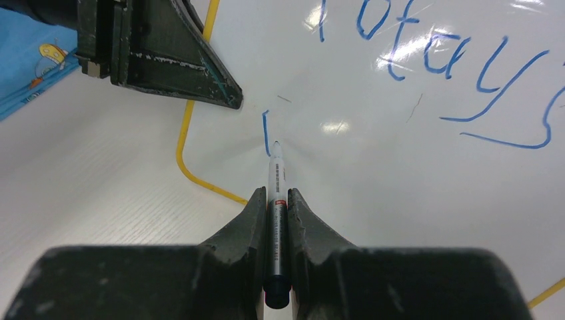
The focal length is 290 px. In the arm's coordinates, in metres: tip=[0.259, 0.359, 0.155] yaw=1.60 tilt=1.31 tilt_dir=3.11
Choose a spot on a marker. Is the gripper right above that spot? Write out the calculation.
Marker: at (277, 268)
Spot straight below the gripper: (277, 193)
Error right in the picture: about -0.008 m
Error up in the picture: about -0.039 m
Picture right, in the arm's axes = (cos(yaw), sin(yaw)) = (cos(1.60), sin(1.60)) = (-0.029, 1.000)
Picture up, in the arm's axes = (-sin(yaw), cos(yaw)) = (-1.000, -0.029)
Move = error right * picture right + error up * picture up = -0.008 * (-0.029, 1.000) + (-0.039) * (-1.000, -0.029) = (0.039, -0.007) m
Target = tip + move = (0.259, 0.359) + (0.039, -0.007) = (0.298, 0.352) m
Distance to move = sqrt(0.039^2 + (-0.007)^2) = 0.040 m
Lined up (within 0.02 m)? 0.040 >= 0.02, so no
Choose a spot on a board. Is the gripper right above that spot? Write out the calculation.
Board: at (403, 90)
Spot straight below the gripper: (277, 193)
Error right in the picture: about 0.085 m
Error up in the picture: about 0.077 m
Picture right, in the arm's axes = (cos(yaw), sin(yaw)) = (cos(1.60), sin(1.60)) = (-0.029, 1.000)
Picture up, in the arm's axes = (-sin(yaw), cos(yaw)) = (-1.000, -0.029)
Move = error right * picture right + error up * picture up = 0.085 * (-0.029, 1.000) + 0.077 * (-1.000, -0.029) = (-0.079, 0.083) m
Target = tip + move = (0.259, 0.359) + (-0.079, 0.083) = (0.180, 0.442) m
Distance to move = sqrt((-0.079)^2 + 0.083^2) = 0.115 m
Lined up (within 0.02 m)? 0.115 >= 0.02, so no
